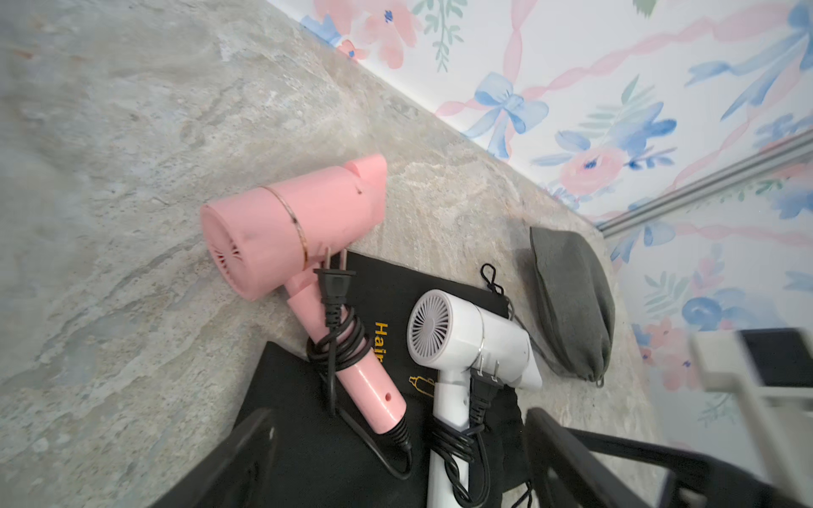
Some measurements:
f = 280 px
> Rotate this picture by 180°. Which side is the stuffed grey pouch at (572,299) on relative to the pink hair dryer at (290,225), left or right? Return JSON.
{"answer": "left"}
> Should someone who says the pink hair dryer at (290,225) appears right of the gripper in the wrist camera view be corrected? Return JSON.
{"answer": "yes"}
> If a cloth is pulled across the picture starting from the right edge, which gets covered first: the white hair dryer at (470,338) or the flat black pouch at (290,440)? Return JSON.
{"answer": "the white hair dryer"}
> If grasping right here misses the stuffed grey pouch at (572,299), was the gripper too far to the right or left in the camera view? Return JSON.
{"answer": "left"}
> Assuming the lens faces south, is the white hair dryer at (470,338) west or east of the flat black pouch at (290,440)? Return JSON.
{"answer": "west"}
